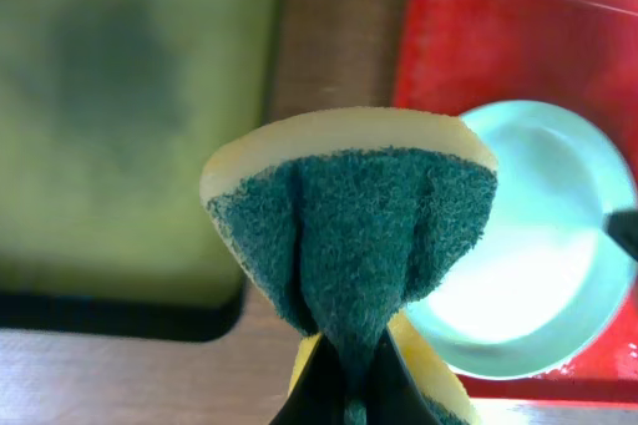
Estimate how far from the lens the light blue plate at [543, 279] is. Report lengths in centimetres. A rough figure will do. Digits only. 30
